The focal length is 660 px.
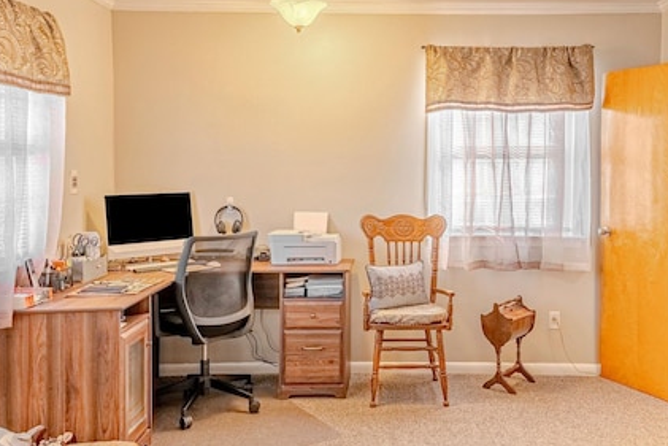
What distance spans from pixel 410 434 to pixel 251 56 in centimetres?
264

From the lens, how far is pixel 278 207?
460 centimetres

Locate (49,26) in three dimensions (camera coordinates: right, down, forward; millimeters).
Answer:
(-1447, -1011, 3527)

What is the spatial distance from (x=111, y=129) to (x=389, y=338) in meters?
2.34

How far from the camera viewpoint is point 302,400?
4.11m

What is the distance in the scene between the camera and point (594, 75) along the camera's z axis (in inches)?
168

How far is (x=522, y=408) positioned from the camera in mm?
3876

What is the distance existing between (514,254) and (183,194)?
2.24 meters

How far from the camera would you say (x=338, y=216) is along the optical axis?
15.0ft

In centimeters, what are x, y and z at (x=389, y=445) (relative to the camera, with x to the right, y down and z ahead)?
(29, 114, 344)

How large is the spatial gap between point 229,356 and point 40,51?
2.30 m

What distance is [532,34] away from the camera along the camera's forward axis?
433 cm

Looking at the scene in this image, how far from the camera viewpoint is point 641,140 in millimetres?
3978

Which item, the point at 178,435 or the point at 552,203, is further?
the point at 552,203

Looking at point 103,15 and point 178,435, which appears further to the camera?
point 103,15

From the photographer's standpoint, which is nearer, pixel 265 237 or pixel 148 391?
pixel 148 391

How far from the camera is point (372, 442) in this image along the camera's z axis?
348cm

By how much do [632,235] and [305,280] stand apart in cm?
210

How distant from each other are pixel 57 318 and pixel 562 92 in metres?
3.22

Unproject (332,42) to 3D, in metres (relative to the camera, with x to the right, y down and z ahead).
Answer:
(-0.01, -1.22, 4.47)

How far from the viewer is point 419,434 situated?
356 centimetres
